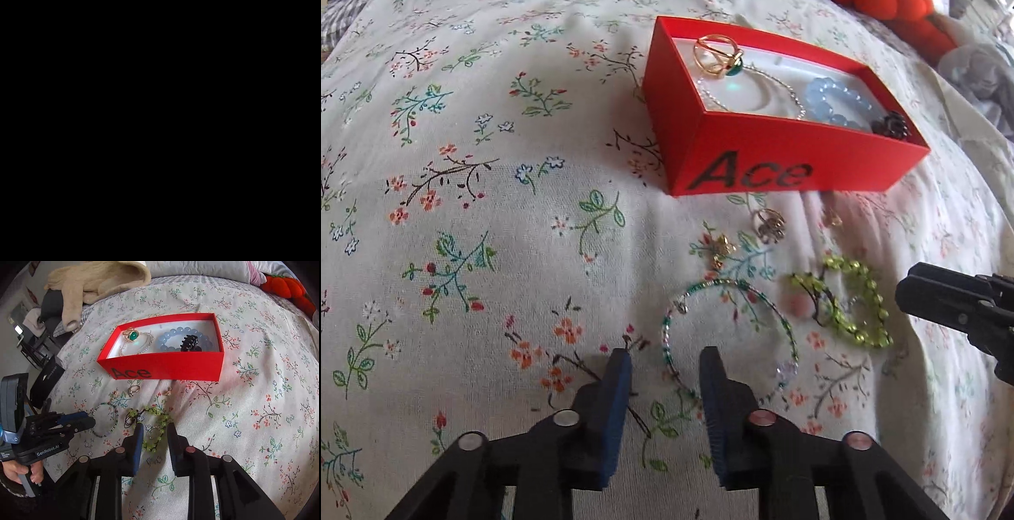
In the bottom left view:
Of the two, the spot at pixel (116, 409) and the soft floral bedspread located at (259, 400), which is closest to the camera? soft floral bedspread located at (259, 400)
How far away does the spot at pixel (182, 295) sit from the point where this was shot? I need it in mm. Leave out the unit. 292
Based on this photo, what's the distance between the soft floral bedspread located at (259, 400) and the green stone located at (131, 335)? I need it in mm. Leave out the unit. 221
how far is it the spot at pixel (261, 390) to the spot at pixel (116, 409)
I need it in mm. Leave out the unit. 221
Between the spot at pixel (100, 407) and the spot at pixel (172, 418), which is nearer the lens? spot at pixel (172, 418)
Tell me how much more distant the green stone located at (131, 335) is than the spot at pixel (261, 390). I need it in mm. Leave out the unit. 64
How far does the camera sit from the spot at pixel (118, 387)? I need it in mm. Leave out the unit. 209
Say the depth of the spot at pixel (166, 473). I need it in mm. Leave out the unit. 116
